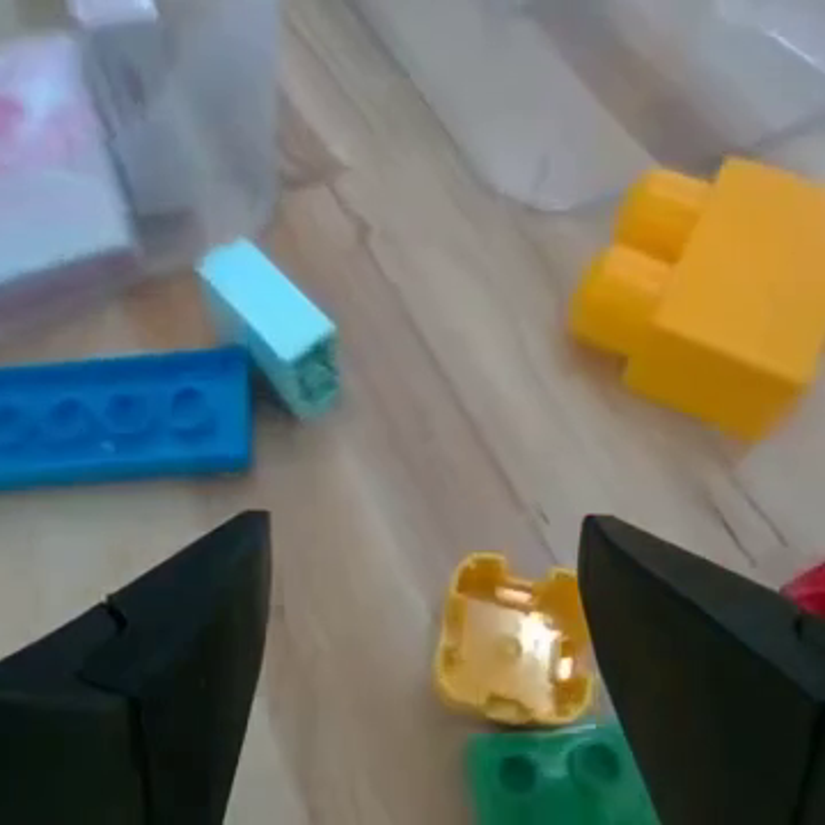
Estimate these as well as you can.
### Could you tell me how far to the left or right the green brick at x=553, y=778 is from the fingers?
right: 1.1 inches

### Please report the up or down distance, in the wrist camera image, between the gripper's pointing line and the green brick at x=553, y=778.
down: 2.4 inches

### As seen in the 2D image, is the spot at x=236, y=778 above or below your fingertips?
below

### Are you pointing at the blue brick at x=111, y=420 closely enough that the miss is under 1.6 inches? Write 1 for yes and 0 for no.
0

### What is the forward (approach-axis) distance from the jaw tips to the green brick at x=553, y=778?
0.6 inches

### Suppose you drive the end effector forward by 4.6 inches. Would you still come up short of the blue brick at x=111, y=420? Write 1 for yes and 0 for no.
0

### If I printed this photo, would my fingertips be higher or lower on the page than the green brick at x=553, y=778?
higher

